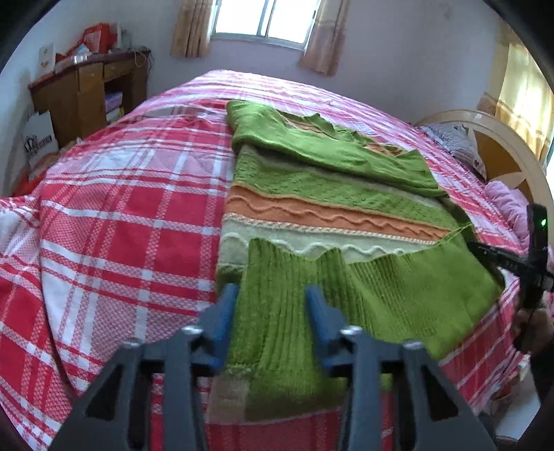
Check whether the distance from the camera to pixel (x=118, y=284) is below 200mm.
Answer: yes
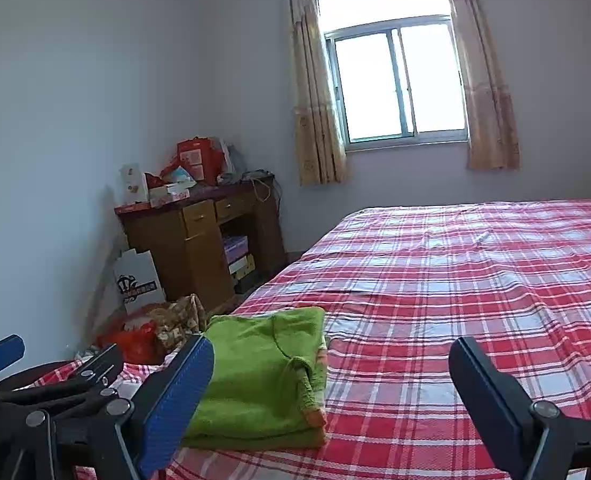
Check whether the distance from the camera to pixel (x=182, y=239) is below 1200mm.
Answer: no
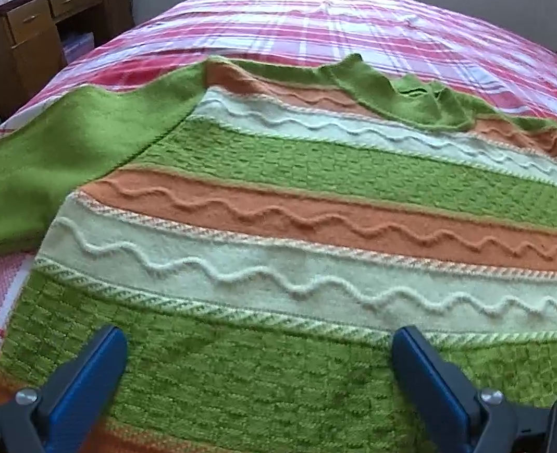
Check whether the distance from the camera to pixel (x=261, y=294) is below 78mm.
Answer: no
